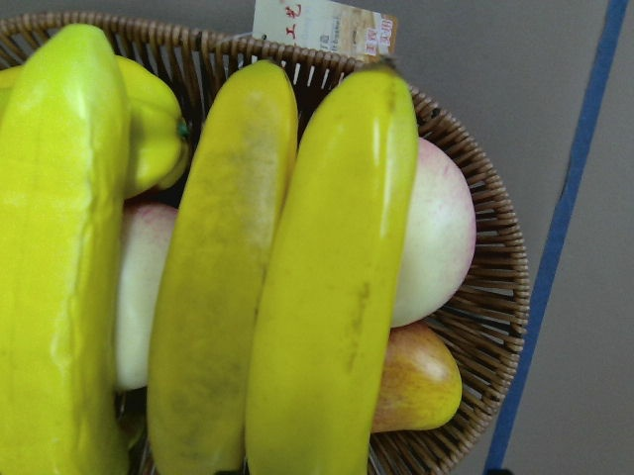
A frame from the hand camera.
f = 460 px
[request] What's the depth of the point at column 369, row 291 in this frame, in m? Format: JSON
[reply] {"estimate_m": 0.128}
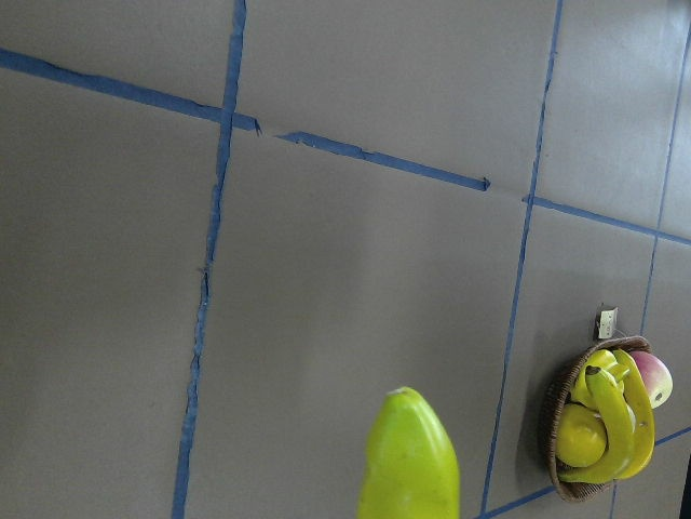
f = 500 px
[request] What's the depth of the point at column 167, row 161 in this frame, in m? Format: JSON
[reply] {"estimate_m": 0.333}
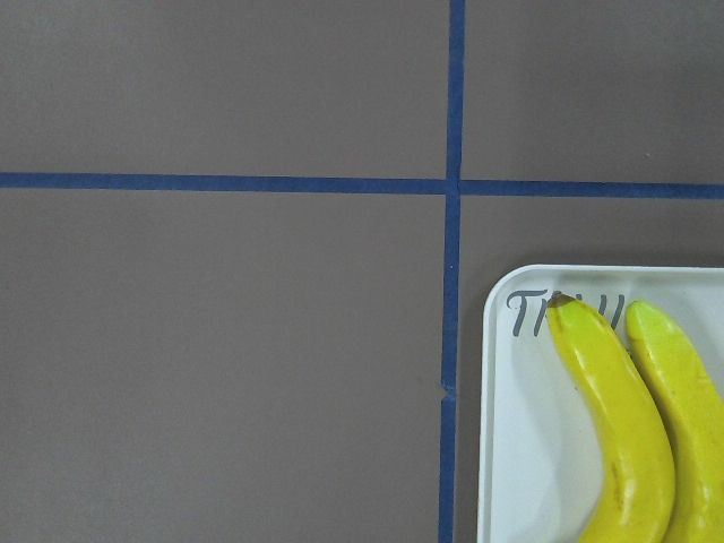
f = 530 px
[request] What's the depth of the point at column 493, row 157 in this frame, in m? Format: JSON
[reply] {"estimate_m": 0.345}
